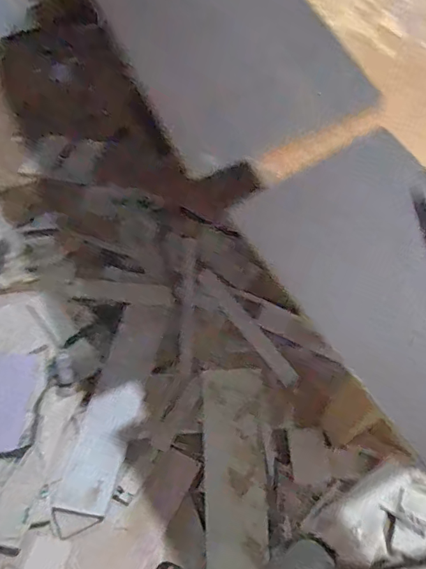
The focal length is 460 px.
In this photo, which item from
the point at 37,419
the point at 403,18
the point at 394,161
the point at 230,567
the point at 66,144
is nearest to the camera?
the point at 394,161

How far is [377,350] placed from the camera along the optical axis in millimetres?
820

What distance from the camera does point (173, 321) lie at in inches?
61.14

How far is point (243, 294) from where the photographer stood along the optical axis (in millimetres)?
1533

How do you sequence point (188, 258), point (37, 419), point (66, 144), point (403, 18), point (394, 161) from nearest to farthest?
point (394, 161) → point (403, 18) → point (37, 419) → point (188, 258) → point (66, 144)

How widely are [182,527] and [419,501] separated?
2.268ft

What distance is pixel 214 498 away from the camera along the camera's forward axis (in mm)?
1304

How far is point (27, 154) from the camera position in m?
1.87

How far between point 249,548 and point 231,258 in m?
0.90

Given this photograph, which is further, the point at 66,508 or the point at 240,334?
the point at 240,334

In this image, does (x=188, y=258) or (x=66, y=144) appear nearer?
(x=188, y=258)

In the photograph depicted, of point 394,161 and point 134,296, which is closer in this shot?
point 394,161

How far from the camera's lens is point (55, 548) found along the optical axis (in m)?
1.20

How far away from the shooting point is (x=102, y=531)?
1237 mm

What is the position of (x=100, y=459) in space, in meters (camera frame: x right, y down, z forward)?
(-0.325, 0.510, 1.321)

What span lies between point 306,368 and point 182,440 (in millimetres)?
442

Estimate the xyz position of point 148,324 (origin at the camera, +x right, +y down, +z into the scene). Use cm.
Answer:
(-21.0, 13.8, 156.1)

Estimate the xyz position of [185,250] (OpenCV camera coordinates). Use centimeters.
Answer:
(-8.8, -10.9, 161.5)

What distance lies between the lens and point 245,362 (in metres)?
1.46

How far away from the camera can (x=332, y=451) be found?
129.9 centimetres

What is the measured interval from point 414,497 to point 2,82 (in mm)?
2058

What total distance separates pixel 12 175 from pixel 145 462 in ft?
3.87

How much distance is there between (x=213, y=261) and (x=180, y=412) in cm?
51.3
